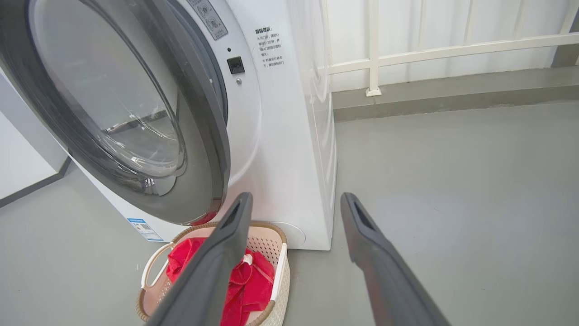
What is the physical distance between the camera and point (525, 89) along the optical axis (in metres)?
0.925

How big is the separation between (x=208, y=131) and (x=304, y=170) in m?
0.202

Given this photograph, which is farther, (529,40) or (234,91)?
(529,40)

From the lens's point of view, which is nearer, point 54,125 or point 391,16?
point 54,125

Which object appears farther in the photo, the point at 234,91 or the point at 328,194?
the point at 328,194

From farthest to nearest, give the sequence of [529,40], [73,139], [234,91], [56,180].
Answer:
[56,180], [529,40], [73,139], [234,91]

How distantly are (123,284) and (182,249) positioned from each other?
385mm

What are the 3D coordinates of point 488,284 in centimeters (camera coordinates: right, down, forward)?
(41.4, 21.5, 44.3)

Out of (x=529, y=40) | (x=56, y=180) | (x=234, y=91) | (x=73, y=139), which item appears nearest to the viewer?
(x=234, y=91)

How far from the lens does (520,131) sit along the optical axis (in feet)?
2.685

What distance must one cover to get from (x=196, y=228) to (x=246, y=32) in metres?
0.454

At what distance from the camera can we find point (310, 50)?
37.4cm

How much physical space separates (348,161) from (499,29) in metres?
0.929

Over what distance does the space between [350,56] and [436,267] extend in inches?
42.27

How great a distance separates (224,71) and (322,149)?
23.7cm

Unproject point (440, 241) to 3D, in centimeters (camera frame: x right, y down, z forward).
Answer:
(37.7, 15.0, 54.6)

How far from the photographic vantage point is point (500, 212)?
57.0cm

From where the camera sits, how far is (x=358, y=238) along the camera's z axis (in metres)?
0.080

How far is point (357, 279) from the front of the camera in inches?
20.37

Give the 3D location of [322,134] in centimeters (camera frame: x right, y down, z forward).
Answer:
(7.4, -10.5, 49.5)

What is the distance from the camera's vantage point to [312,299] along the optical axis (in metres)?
0.504

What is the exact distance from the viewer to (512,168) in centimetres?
67.9

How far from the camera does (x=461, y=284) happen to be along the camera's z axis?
1.500 ft
